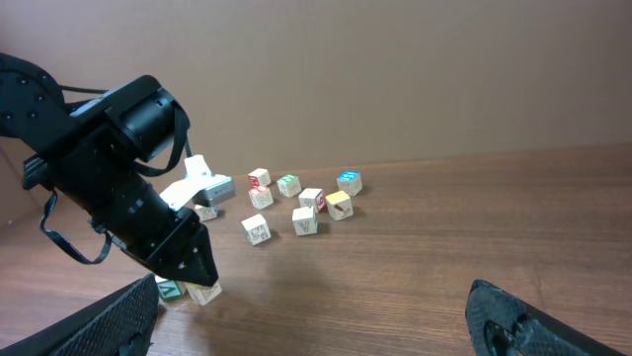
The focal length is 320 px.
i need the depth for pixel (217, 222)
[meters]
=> 0.552 meters
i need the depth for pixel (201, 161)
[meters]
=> 0.390 meters
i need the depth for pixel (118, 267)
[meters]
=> 0.491 meters
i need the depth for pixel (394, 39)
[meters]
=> 0.521 meters
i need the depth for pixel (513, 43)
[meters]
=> 0.474 meters
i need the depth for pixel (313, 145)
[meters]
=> 0.660 meters
